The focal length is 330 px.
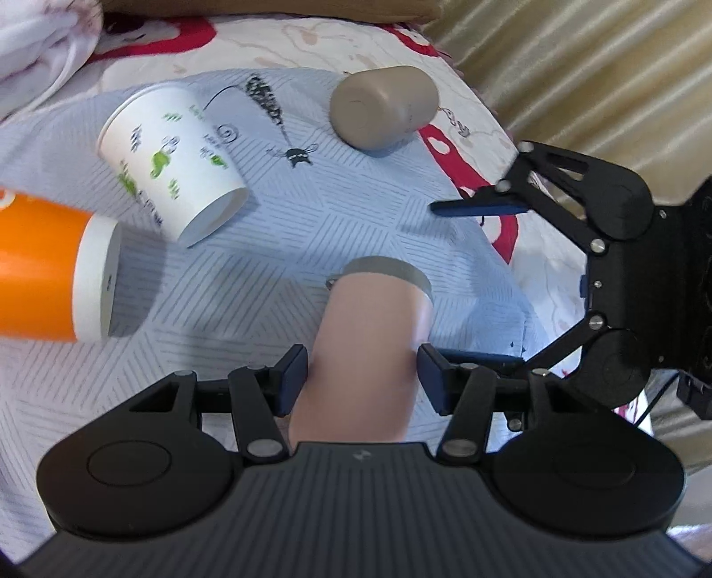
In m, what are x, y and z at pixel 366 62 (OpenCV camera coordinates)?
(0.010, -0.323, 0.430)

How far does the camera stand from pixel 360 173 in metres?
0.284

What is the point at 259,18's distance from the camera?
1.130ft

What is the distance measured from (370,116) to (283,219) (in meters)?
0.118

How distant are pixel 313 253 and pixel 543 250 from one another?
0.428 metres

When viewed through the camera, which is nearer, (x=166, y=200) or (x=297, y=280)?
(x=166, y=200)

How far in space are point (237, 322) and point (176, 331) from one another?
36 millimetres

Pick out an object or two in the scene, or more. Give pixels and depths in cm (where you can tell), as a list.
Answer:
- orange cup (49, 271)
- taupe cup (383, 107): 24.8 cm
- curtain (601, 80): 57.5 cm
- pale blue cloth (312, 214): 24.1 cm

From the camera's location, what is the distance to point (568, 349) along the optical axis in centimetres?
14.0

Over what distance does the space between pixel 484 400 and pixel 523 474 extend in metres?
0.030

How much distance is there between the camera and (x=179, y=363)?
0.503 ft

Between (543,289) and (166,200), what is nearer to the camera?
(166,200)

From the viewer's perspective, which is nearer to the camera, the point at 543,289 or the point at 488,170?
the point at 543,289

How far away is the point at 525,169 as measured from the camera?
0.519 feet

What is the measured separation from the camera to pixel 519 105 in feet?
2.514

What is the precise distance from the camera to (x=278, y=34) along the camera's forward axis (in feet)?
1.148

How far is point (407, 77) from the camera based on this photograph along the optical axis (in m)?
0.271

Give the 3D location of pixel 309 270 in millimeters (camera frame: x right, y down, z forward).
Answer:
(-34, -3, 220)
